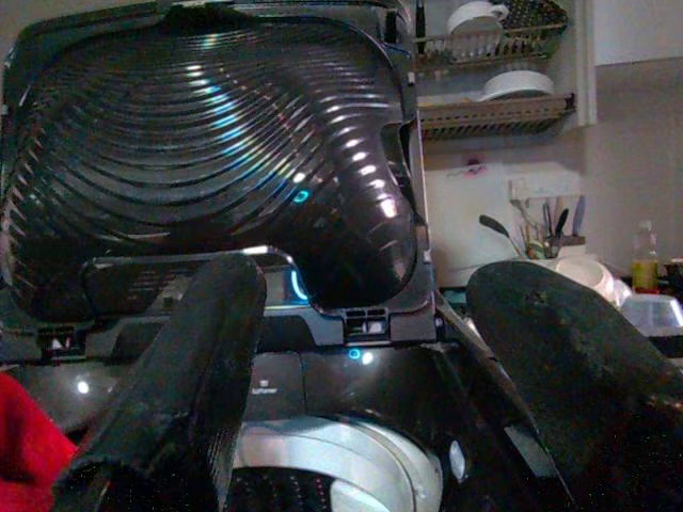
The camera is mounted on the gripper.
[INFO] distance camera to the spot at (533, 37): 1247 mm
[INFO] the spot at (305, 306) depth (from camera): 448 mm
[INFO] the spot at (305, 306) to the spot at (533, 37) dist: 1202 mm
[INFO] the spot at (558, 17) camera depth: 1220 mm
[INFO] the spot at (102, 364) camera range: 473 mm
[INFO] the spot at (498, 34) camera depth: 1236 mm
